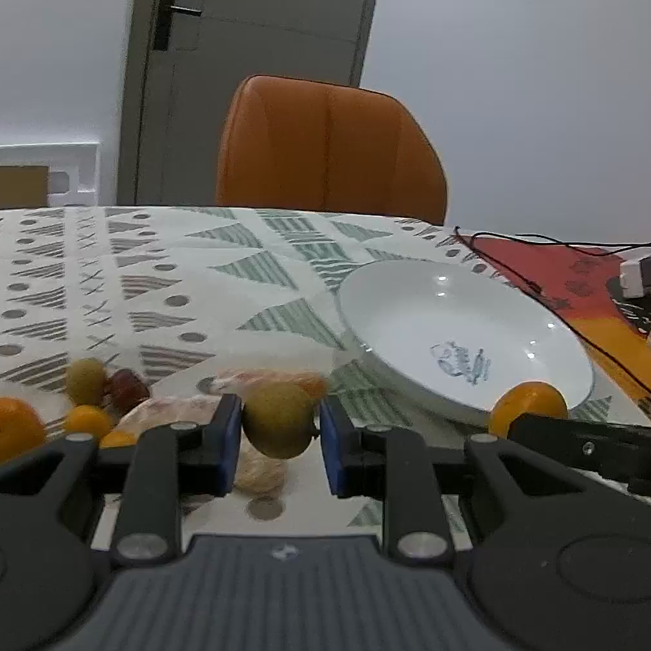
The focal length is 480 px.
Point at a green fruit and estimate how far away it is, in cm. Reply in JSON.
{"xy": [279, 410], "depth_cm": 13.3}
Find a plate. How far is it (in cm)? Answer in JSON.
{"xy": [447, 335], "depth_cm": 37.5}
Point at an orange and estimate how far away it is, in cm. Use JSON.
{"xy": [0, 427], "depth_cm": 18.4}
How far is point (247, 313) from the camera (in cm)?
35.6
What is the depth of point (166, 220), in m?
0.502
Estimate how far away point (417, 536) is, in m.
0.061
